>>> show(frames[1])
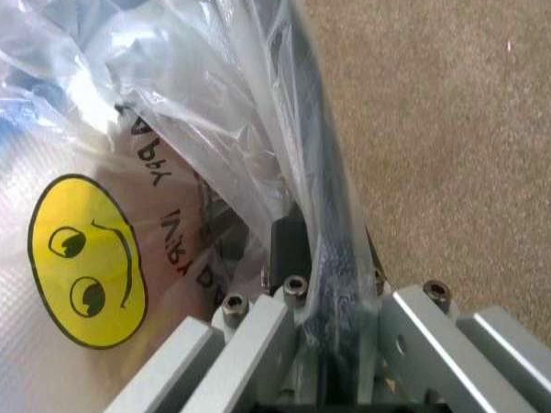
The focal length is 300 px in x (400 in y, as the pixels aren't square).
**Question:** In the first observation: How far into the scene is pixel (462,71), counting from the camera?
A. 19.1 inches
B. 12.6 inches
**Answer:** B.

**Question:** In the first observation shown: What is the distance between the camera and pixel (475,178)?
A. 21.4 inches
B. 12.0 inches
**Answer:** B.

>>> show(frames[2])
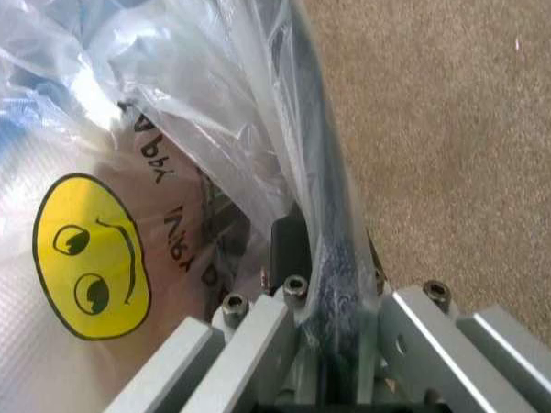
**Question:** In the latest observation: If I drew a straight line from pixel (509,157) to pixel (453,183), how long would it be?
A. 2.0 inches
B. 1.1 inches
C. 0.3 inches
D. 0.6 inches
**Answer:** A.

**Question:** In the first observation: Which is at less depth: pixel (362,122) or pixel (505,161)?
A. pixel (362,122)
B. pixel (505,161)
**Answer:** B.

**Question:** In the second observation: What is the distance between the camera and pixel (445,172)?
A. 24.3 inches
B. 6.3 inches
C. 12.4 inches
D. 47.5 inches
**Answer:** C.

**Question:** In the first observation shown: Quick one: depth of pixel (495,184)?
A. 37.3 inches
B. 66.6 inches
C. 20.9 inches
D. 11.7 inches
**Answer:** D.

